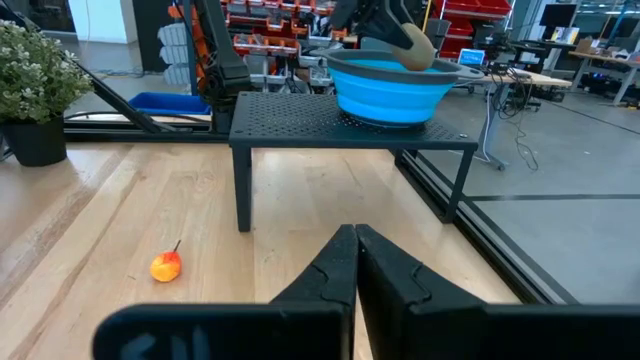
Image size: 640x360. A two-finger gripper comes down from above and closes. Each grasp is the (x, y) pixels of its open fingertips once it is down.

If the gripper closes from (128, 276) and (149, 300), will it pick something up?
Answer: No

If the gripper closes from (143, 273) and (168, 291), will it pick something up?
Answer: No

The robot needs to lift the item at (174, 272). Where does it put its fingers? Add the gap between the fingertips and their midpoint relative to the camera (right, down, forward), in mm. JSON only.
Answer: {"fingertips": [[143, 294], [189, 251]], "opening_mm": 71, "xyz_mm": [-169, 100, 354]}

